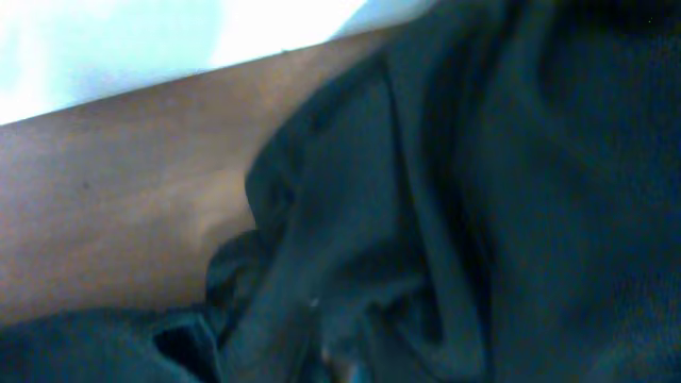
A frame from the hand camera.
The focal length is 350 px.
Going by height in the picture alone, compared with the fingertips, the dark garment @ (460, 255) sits higher.
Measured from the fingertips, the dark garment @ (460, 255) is 64 mm away.
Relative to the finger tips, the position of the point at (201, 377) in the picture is lower.
